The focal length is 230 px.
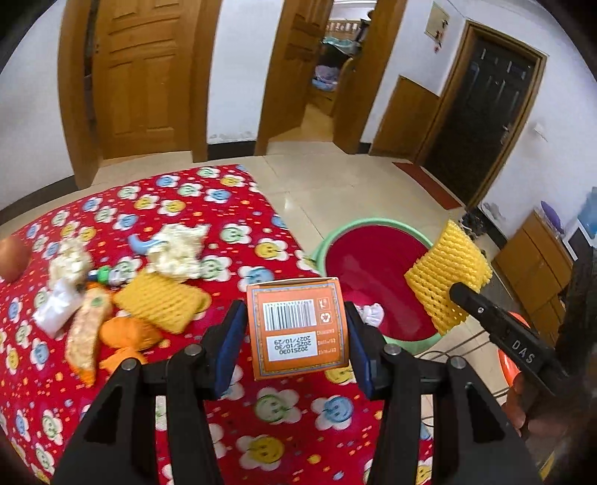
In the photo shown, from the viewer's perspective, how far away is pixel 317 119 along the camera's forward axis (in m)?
2.54

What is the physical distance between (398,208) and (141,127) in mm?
1947

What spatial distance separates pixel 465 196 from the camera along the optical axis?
6.257 ft

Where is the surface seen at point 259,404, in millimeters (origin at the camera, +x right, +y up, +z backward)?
(-30, -132, -159)

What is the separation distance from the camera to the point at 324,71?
3124 millimetres

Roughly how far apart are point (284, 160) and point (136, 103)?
1192mm

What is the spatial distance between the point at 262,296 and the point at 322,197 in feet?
4.36

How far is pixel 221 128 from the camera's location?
1.29m

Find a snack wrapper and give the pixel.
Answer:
(87, 335)

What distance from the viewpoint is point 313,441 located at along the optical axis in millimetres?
142

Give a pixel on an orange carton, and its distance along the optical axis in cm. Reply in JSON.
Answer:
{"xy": [298, 328], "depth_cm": 9.8}

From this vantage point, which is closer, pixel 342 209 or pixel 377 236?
pixel 377 236

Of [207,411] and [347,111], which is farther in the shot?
[347,111]

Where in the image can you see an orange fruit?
(13, 257)

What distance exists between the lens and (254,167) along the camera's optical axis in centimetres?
146.0

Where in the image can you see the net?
(446,275)

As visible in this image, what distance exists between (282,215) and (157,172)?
88.7 cm

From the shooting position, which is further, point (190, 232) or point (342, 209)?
point (342, 209)

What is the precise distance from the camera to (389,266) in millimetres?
448

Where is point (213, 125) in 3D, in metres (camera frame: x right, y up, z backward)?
(-0.520, 0.771, -1.250)

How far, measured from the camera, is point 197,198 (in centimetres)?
31.8
